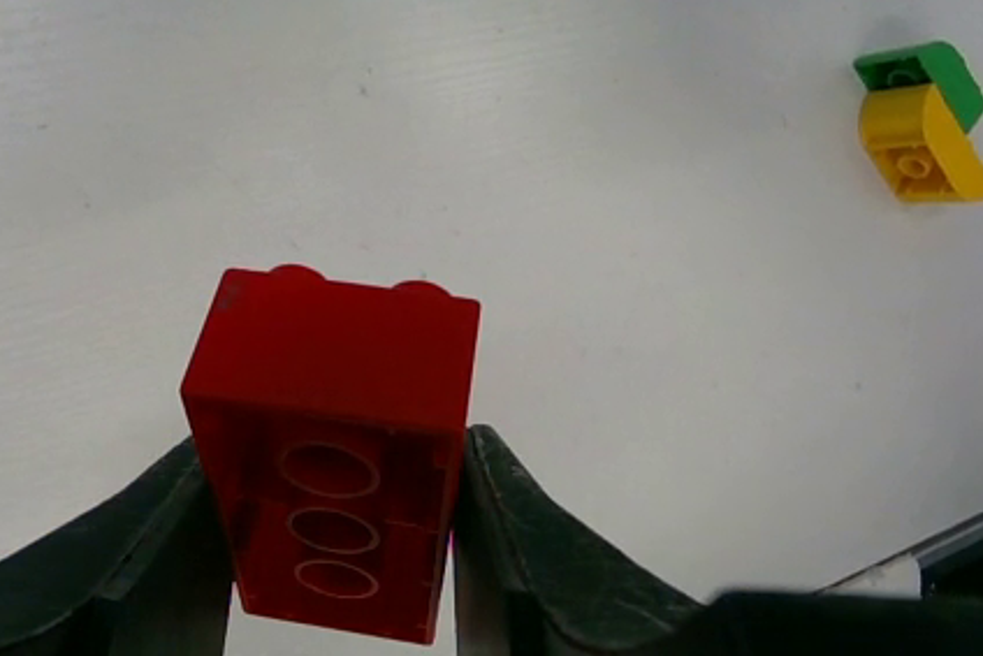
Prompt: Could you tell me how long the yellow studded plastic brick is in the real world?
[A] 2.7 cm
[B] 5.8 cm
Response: [B] 5.8 cm

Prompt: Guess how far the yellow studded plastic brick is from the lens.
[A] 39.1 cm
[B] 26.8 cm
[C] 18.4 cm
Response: [A] 39.1 cm

